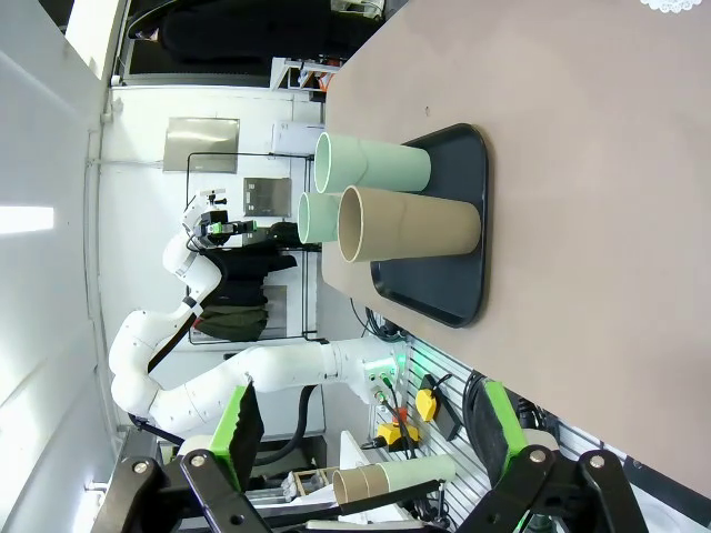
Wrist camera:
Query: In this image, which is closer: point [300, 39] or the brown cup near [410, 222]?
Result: It's the brown cup near [410, 222].
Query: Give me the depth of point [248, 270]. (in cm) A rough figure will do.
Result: Roughly 398 centimetres from the viewpoint.
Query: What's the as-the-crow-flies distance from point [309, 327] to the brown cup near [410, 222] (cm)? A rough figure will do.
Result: roughly 421 centimetres
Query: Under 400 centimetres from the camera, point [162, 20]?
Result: Yes.
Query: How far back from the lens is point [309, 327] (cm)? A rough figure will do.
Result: Its depth is about 455 centimetres.
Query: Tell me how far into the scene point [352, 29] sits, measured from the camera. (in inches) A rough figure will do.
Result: Its depth is about 84 inches.
